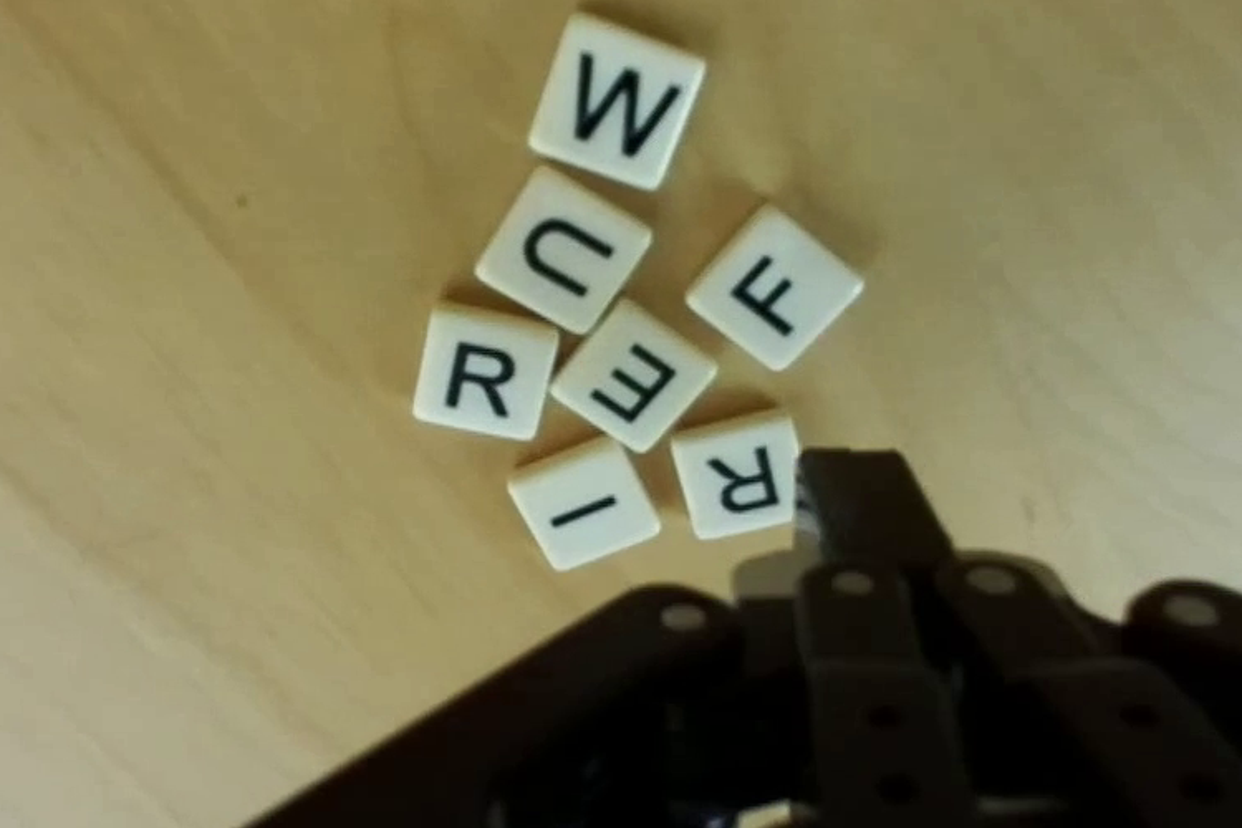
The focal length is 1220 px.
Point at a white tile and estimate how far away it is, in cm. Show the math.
Position in the image: (621, 86)
Endpoints: (547, 78), (684, 126)
Size in pixels = √((684 − 547)² + (126 − 78)²) = 145 px
True size ≈ 1.9 cm
Distance from the camera = focal length × true size ÷ size in pixels = 1220 × 1.9 ÷ 145 = 16.0 cm
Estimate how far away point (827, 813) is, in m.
0.086
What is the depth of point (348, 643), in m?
0.204
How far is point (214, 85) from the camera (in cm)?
15.9
